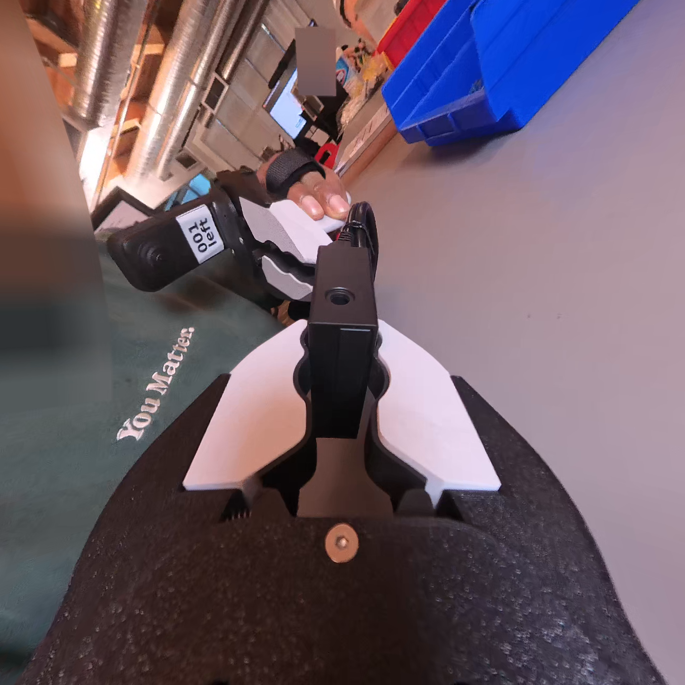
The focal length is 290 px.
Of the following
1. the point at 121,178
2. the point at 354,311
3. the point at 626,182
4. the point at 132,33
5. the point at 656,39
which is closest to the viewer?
the point at 354,311

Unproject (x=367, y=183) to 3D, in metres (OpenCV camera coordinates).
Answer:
(0.051, -0.330, 0.595)

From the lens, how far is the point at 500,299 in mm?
183

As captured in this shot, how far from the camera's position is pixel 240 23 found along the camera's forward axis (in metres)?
4.76

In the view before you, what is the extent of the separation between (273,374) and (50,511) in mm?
213

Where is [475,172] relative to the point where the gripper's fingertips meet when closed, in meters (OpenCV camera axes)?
(0.135, -0.164, 0.147)

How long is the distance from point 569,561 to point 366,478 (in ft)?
0.48

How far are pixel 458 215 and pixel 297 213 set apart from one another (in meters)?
0.18

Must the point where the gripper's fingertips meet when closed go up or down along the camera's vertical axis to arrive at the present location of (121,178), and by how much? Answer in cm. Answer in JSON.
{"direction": "up", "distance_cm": 273.9}

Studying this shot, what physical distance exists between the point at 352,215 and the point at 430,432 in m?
0.12

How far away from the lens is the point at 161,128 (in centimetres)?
462.4

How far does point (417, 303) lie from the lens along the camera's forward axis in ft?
0.81

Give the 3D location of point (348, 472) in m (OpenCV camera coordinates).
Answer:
(0.004, 0.091, 0.201)

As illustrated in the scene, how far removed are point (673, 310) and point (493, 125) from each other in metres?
0.26

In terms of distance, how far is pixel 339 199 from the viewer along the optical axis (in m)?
0.18

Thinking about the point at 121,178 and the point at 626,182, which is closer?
the point at 626,182

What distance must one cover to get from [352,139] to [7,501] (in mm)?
1112

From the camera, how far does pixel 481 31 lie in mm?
217

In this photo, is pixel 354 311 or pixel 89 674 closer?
pixel 89 674

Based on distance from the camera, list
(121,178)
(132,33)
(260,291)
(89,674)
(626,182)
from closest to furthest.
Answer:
(89,674) < (626,182) < (260,291) < (132,33) < (121,178)

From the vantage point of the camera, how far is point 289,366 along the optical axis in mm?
97

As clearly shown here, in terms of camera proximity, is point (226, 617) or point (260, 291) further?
point (260, 291)

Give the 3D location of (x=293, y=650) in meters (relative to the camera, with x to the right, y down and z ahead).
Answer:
(-0.007, 0.042, 0.039)

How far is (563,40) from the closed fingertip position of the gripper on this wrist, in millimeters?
316

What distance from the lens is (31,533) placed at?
17.6 cm

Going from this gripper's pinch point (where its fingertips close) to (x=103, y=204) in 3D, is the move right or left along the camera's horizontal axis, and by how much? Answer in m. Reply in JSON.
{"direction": "left", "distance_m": 0.554}

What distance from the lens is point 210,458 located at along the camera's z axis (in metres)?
0.07
